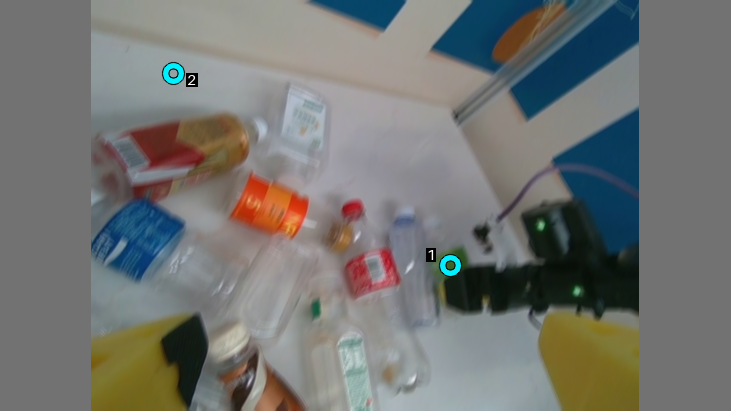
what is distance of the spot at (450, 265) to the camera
0.500 m
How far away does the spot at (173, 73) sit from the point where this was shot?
0.442 m
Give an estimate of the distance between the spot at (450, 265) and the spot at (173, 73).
0.466 m
